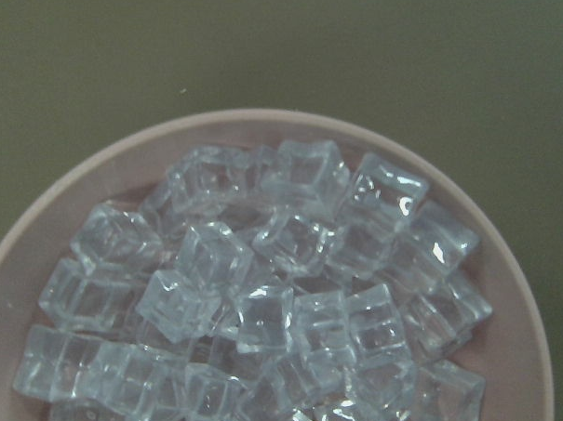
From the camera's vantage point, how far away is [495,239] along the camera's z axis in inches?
5.81

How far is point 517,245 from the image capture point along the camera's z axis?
0.814 feet

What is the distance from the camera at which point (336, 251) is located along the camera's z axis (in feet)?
0.571

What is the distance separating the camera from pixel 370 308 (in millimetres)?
181

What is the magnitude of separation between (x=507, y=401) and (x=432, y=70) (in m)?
0.171

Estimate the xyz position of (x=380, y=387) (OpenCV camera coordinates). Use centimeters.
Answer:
(4.1, 7.4, 18.1)

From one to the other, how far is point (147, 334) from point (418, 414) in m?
0.118

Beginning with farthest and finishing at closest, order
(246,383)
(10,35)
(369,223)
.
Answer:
(10,35) > (246,383) > (369,223)

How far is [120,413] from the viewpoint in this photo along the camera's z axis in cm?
17.5

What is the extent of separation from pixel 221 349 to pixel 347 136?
0.105 m

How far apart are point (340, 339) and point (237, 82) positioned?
14.4 cm

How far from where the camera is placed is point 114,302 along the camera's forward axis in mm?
174

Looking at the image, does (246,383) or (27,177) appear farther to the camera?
(27,177)

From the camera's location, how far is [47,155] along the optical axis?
0.230m

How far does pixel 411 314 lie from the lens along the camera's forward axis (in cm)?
17.8

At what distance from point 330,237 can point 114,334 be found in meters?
0.097

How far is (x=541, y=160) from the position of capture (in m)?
0.248

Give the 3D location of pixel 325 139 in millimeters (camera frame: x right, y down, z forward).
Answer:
(15, -25, 151)

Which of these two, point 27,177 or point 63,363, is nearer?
point 63,363

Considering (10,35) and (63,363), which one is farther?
(10,35)

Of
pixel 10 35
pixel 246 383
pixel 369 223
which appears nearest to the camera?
pixel 369 223

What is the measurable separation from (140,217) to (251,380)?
0.084 meters

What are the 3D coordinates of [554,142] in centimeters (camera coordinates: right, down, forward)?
(15.6, -3.9, 24.9)
